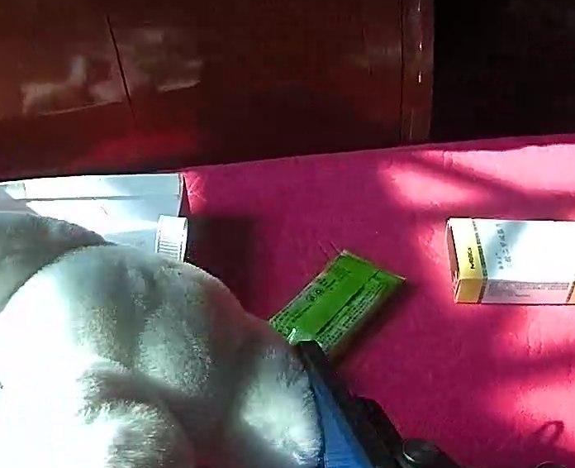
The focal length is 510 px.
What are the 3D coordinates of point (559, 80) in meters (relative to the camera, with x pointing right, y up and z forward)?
(0.714, 0.361, 1.115)

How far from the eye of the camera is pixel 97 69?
375mm

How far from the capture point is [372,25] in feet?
1.235

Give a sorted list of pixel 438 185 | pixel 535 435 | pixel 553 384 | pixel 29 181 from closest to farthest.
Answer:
pixel 535 435, pixel 553 384, pixel 29 181, pixel 438 185

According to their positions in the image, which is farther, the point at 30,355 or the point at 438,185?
the point at 438,185

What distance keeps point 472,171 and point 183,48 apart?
0.837 feet

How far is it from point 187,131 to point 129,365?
353 millimetres

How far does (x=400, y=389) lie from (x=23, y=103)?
0.367 m

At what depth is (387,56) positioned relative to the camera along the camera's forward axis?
394mm

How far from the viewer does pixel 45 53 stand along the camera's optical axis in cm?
35.9

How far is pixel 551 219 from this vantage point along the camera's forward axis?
356 millimetres

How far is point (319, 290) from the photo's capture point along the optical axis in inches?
11.92

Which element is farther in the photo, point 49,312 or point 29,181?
point 29,181

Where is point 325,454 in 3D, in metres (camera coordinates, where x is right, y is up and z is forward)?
(0.009, -0.042, 0.092)

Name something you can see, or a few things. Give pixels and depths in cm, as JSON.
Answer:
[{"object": "white plush toy", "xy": [120, 412], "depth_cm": 8.0}, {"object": "green packet", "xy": [339, 296], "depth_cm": 29.9}, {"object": "yellow-white carton", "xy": [529, 259], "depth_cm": 29.8}, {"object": "box", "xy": [95, 188], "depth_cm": 36.0}]

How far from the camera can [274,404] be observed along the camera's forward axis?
9.8 centimetres

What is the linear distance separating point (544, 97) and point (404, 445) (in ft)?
3.930

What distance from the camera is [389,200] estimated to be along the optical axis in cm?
38.3
